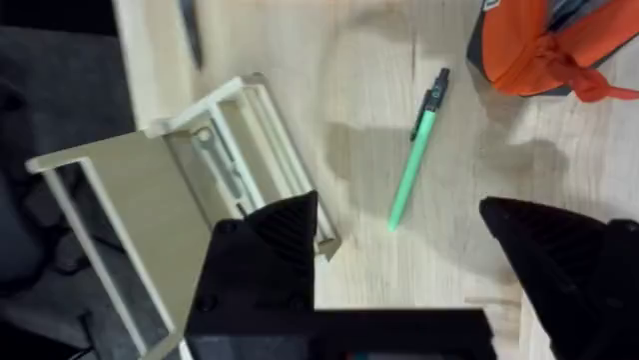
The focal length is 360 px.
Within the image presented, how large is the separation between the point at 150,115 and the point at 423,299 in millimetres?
356

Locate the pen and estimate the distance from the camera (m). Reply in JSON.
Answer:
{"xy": [417, 150], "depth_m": 0.309}

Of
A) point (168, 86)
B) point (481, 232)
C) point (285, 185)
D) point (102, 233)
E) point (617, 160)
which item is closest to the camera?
point (617, 160)

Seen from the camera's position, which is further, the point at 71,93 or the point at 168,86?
the point at 71,93

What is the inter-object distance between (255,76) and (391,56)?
0.127m

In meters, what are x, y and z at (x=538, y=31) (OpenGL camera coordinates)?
(0.118, 0.081, -0.194)

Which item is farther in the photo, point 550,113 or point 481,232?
point 481,232

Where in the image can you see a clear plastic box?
[200, 171]

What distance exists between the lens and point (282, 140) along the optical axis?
353 mm

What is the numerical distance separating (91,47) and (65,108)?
0.345 metres

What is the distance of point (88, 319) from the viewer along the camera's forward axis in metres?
2.264

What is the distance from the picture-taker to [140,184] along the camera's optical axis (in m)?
0.327

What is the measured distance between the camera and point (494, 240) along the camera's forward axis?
0.310 metres

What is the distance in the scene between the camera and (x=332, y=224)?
14.28 inches

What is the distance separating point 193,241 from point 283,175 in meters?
0.106

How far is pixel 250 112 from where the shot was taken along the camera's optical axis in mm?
358

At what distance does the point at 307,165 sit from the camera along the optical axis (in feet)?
1.176

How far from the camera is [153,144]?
349 millimetres

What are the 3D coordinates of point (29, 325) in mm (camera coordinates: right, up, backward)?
(-1995, -981, -2531)
